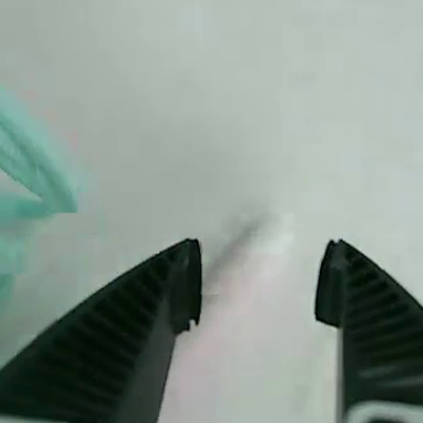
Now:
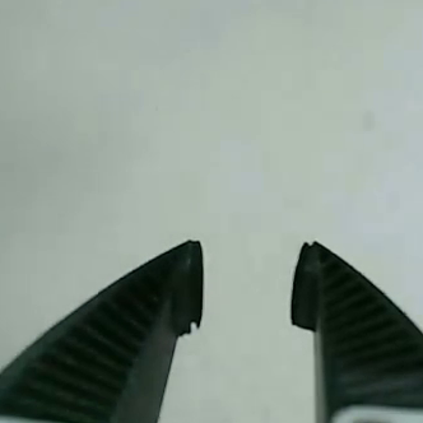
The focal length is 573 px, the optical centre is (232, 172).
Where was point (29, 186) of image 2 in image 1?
[318, 101]
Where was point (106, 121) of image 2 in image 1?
out of view
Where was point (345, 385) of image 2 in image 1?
on the gripper
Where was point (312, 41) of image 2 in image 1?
out of view
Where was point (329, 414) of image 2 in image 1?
on the gripper
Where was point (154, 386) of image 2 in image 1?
on the gripper
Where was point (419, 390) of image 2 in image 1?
on the gripper
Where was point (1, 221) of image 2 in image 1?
[272, 138]
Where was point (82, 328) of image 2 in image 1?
on the gripper
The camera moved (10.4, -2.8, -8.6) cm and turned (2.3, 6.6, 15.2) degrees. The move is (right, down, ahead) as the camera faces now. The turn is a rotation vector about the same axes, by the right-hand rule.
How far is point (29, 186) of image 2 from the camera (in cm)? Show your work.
In image 1: (318, 101)
Lens distortion: small
Without the rotation = (318, 101) rotated by (-2.3, -6.6, -15.2) degrees = (234, 113)
Parallax in x = 234 − 29 = 205 px
Pixels from centre = 234 − 232 = 2 px
Depth = (focal length × move right − pixels from centre × move ahead) / parallax = (573 × 10.4 − 2 × (-8.6)) / 205 = (5959.2 − (-17.2)) / 205 = 5976.4 / 205 = 29.2 cm
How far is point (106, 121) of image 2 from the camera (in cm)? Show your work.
In image 1: out of view, so can't triangulate
Depth by eye ≈ 30.4 cm
